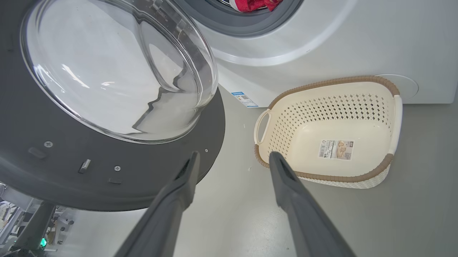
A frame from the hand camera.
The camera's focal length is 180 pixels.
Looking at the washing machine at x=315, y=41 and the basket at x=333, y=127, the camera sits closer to the washing machine.
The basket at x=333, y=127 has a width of 297 mm.
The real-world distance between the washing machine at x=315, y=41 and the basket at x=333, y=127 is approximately 257 mm.
